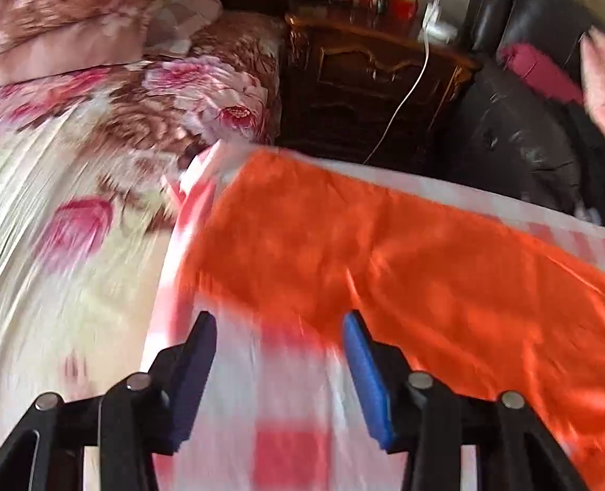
Could you estimate how far point (261, 137) is from the camera, in mm? Number only.
Answer: 662
i need the depth for point (305, 386)
[mm] Number only.
Answer: 227
Which has the larger distance to the camera, point (458, 48) or point (518, 387)?
Answer: point (458, 48)
Estimate the camera's range to point (476, 393). [mm] Number only.
Answer: 237
